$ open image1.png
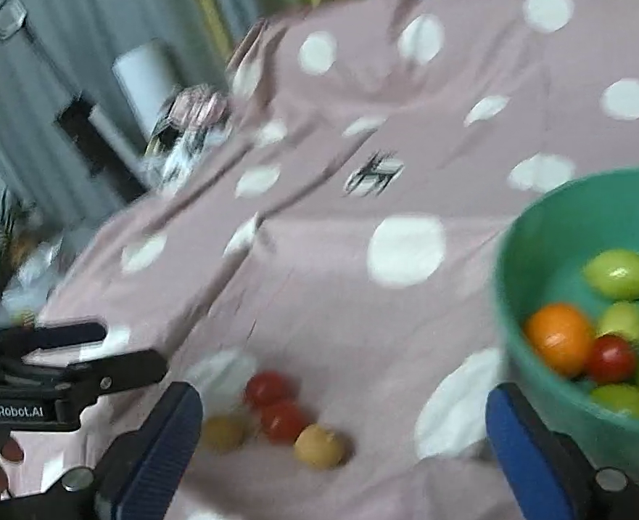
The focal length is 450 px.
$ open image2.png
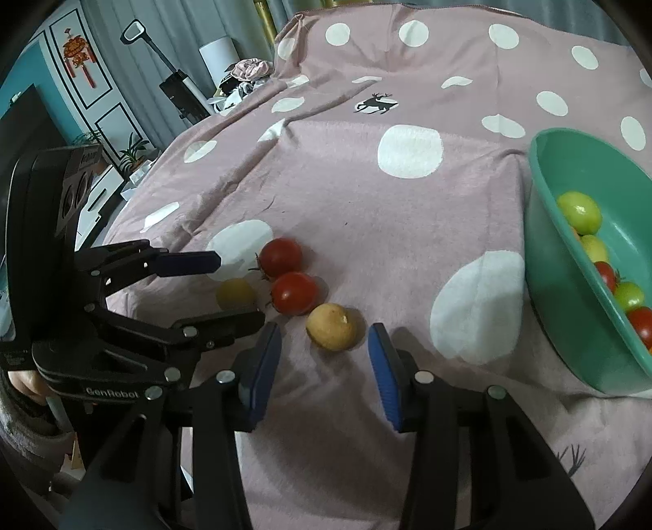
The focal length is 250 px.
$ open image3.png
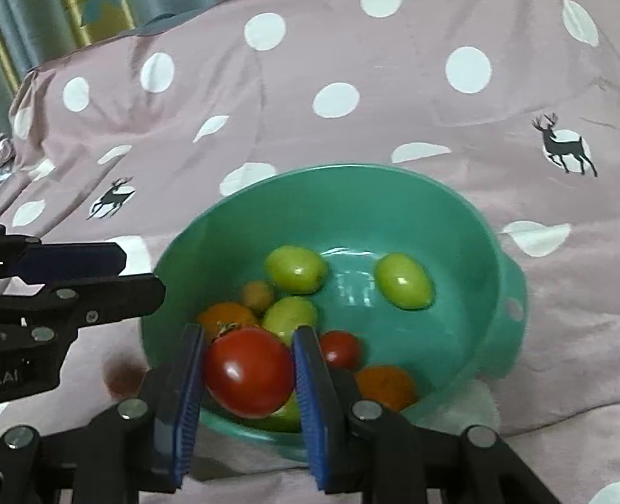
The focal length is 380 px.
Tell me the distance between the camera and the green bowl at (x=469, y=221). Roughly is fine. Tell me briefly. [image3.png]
The camera is 216 millimeters from the green bowl at (x=469, y=221).

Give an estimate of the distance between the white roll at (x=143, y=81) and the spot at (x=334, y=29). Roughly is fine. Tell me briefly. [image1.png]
Just about 783 millimeters.

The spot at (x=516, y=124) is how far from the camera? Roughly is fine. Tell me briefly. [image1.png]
498 millimeters or so.

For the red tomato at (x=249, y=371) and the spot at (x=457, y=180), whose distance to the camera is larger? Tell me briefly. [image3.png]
The spot at (x=457, y=180) is the more distant one.

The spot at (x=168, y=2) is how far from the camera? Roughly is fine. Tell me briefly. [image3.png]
Roughly 824 millimeters from the viewpoint.

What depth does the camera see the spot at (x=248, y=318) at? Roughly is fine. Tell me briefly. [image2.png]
About 133 millimeters.

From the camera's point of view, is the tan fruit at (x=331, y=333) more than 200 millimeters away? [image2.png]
No

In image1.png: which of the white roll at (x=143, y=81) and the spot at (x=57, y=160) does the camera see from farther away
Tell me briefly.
The spot at (x=57, y=160) is deeper.

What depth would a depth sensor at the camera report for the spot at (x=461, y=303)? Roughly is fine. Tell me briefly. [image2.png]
I'd say 126 millimeters.

